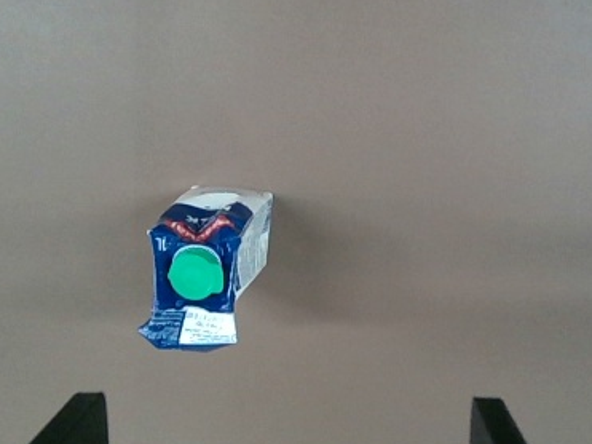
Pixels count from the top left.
am i left of the green cap
Format: JSON -> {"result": false}
By how much should the gripper move forward to bring its tips level with the green cap in metres? Format: JSON -> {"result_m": 0.218}
